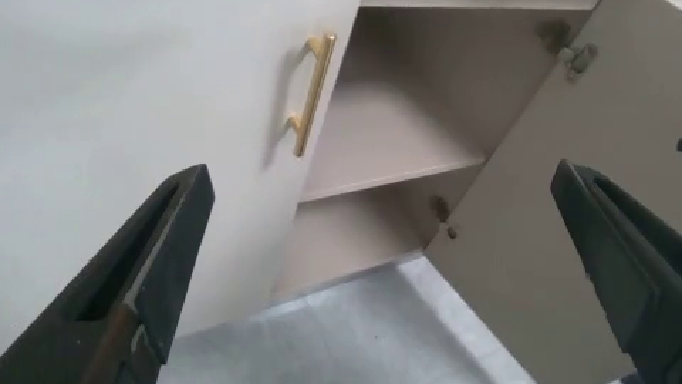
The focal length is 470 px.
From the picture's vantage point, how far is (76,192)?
1.341ft

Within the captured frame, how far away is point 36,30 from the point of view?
287mm

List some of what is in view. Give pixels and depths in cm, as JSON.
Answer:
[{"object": "brass handle", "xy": [310, 93], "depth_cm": 44.0}]

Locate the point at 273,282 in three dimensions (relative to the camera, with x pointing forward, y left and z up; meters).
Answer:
(0.785, 0.113, -0.152)

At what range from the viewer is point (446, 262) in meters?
0.974

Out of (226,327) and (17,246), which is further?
(226,327)

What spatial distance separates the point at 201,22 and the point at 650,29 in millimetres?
534

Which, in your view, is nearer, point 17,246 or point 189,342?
point 17,246

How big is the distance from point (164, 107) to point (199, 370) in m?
0.627

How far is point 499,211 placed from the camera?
2.703 feet

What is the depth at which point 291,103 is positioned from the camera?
18.45 inches

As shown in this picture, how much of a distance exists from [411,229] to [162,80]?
0.763 metres

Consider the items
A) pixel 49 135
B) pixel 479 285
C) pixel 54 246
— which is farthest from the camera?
pixel 479 285

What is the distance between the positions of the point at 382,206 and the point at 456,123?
27.1 cm

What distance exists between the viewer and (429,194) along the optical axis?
38.53 inches

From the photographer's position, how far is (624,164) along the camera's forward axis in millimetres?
626

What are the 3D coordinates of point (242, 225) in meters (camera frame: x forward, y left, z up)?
(0.592, 0.125, -0.042)

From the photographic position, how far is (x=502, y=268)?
2.807 ft
